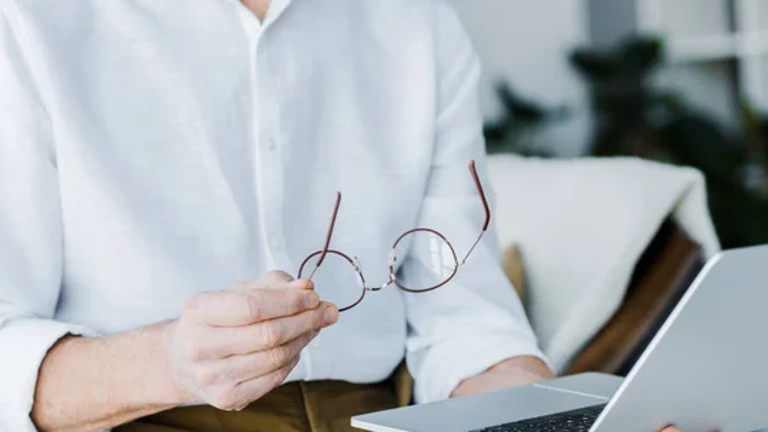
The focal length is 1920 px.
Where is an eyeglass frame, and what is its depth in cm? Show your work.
Location: (396, 245)
Edges: (299, 278), (490, 223)
Apparent size = √((490 - 299)² + (278 - 223)²) = 199 px
Physical size ≈ 12.8 cm
Distance from the camera = focal length · physical size / apparent size = 1920 · 12.8 / 199 = 123.5 cm
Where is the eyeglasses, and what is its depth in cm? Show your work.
Location: (401, 275)
Edges: (300, 278), (484, 234)
Apparent size = √((484 - 300)² + (278 - 234)²) = 189 px
Physical size ≈ 14.2 cm
Distance from the camera = focal length · physical size / apparent size = 1920 · 14.2 / 189 = 144.3 cm
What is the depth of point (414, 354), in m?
1.501
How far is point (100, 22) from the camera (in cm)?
134.9
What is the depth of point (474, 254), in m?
1.506
